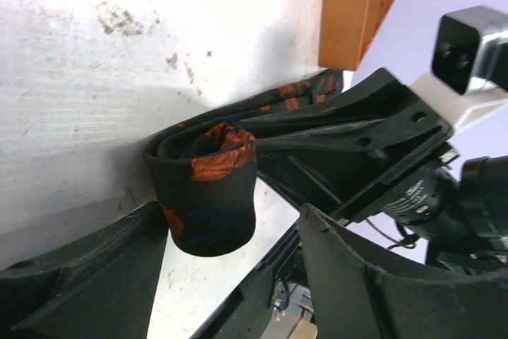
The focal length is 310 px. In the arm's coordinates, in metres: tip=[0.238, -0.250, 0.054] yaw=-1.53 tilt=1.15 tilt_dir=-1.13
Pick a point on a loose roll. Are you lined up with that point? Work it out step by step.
Loose roll: at (216, 186)
Where the gripper would land if lowered straight down: (231, 207)
Error right in the picture ≈ -0.013 m
Error up in the picture ≈ 0.020 m
Picture right, in the arm's axes = (cos(yaw), sin(yaw)) = (cos(-1.53), sin(-1.53)) = (0.041, -0.999)
Picture up, in the arm's axes = (-sin(yaw), cos(yaw)) = (0.999, 0.041)
Move = error right · picture right + error up · picture up = -0.013 · (0.041, -0.999) + 0.020 · (0.999, 0.041) = (0.019, 0.014) m
Target = tip + move = (0.238, -0.250) + (0.019, 0.014) = (0.257, -0.236) m
Length of the move = √(0.019² + 0.014²) = 0.024 m
Lined up (within 0.02 m)? 0.024 ≥ 0.02, so no
